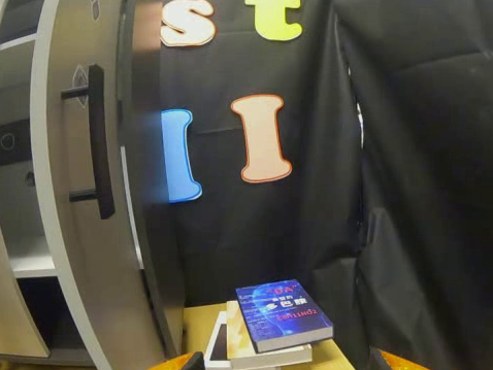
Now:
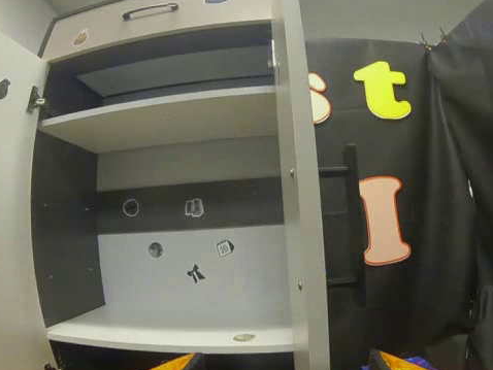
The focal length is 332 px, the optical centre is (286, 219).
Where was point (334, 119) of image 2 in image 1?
[218, 40]
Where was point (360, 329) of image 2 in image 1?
[240, 248]
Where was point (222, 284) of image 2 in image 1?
hidden
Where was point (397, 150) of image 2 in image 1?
[283, 70]
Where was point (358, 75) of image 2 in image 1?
[249, 0]
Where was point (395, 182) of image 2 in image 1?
[277, 101]
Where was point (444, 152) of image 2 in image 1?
[333, 74]
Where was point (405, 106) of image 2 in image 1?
[296, 28]
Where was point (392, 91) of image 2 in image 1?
[284, 14]
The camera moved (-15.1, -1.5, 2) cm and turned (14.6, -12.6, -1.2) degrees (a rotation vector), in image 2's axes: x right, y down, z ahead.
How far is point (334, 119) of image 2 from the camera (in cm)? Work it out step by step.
Same point in image 1: (218, 40)
Lens distortion: too large to triangulate
Estimated depth ≈ 109.0 cm
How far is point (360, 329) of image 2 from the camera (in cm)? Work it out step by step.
Same point in image 1: (240, 248)
Lens distortion: too large to triangulate
Estimated depth ≈ 103.0 cm
